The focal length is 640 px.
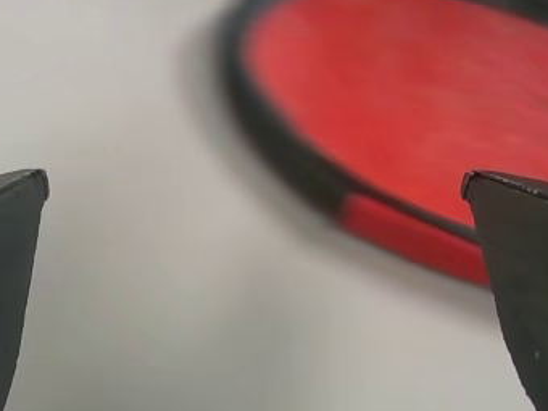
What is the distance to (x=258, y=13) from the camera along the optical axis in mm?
250

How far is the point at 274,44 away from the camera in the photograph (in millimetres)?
239

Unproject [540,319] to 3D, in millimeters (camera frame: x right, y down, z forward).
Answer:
(34, 14, 87)

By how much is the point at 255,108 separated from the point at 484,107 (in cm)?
8.9

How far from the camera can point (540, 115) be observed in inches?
9.77

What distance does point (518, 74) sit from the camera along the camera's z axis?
26.2 cm

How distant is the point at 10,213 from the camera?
0.083 metres

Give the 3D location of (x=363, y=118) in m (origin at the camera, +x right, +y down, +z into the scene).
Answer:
(0.030, -0.030, 0.219)

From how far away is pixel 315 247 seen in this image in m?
0.196

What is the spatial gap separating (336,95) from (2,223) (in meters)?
0.162

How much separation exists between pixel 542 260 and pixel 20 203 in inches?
2.78

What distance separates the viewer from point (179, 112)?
227 millimetres

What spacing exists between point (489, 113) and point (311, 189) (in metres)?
0.082

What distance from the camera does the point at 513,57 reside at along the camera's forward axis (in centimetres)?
27.0

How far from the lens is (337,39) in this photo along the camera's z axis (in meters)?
0.249

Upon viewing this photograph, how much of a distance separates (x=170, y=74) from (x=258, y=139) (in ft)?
0.164

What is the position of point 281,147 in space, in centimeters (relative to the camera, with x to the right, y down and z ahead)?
(0.2, -1.9, 21.1)

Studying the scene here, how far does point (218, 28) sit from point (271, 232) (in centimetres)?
11.3
